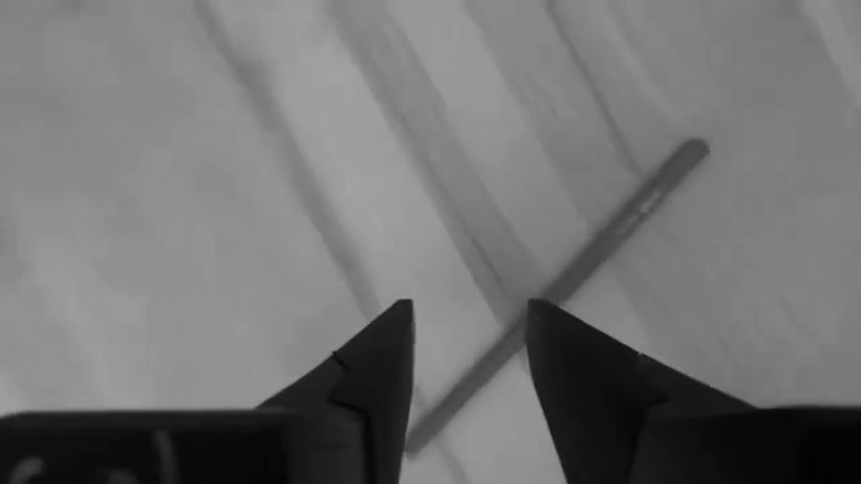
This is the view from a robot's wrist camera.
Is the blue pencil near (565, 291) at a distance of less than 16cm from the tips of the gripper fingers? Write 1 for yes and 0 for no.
1
